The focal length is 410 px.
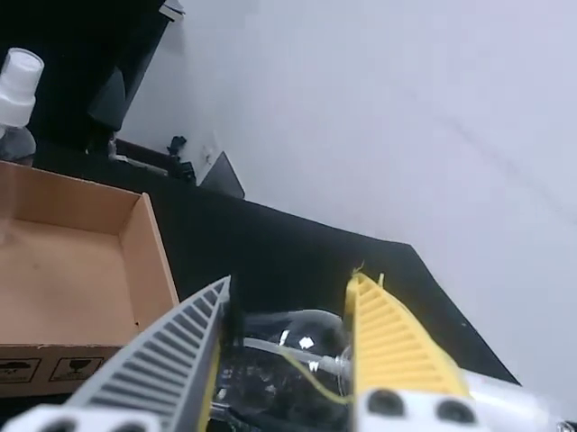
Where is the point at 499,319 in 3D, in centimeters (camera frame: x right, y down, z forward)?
(34.9, 17.2, 65.2)

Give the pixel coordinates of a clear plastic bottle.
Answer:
(280, 346)

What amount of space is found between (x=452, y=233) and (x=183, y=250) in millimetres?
510

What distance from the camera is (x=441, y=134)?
2.442 ft

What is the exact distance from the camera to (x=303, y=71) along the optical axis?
1.051 m

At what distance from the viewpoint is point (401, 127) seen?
810mm

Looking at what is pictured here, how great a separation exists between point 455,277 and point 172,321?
69.8 cm

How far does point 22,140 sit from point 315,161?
779 mm

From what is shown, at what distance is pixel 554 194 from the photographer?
1.973ft

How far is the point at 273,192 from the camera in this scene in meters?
1.100

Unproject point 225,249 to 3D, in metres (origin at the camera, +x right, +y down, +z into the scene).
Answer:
(-0.056, 0.042, 0.432)

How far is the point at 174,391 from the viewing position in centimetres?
8.2

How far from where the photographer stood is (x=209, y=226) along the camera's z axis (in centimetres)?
44.7

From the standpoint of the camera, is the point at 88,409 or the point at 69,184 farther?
the point at 69,184

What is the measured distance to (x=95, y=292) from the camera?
30.5 cm

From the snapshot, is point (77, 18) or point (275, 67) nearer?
point (77, 18)

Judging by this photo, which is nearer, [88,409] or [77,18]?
[88,409]

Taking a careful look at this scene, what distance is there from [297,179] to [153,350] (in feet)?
3.116
